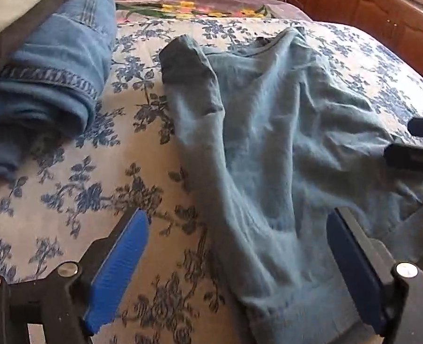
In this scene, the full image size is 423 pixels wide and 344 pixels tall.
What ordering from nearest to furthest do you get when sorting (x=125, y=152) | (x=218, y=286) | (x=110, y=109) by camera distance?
(x=218, y=286), (x=125, y=152), (x=110, y=109)

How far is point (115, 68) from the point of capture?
0.921 ft

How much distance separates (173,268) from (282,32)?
0.287 meters

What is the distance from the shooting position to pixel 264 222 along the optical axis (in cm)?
16.4

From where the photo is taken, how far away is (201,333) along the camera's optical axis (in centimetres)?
13.4

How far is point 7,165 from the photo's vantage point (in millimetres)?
172

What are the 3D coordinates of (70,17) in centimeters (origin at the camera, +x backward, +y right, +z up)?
(-19.9, -12.3, 12.5)

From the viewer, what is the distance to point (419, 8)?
41.90 inches

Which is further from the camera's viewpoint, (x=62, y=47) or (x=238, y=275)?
(x=62, y=47)

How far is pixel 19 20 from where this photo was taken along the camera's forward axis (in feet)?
0.474

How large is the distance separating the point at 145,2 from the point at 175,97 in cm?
117.7

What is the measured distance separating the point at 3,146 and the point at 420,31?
162.2 cm

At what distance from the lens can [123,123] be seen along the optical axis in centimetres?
22.9

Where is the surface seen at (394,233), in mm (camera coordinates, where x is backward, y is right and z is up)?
(-161, 119, -44)

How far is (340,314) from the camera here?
0.420ft

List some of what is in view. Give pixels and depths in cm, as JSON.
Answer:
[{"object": "low wooden cabinet", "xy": [384, 21], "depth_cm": 123.6}, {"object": "blue floral bed cover", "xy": [9, 223], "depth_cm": 15.8}]

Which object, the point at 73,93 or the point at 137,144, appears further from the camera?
the point at 137,144

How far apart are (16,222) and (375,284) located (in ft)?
0.647
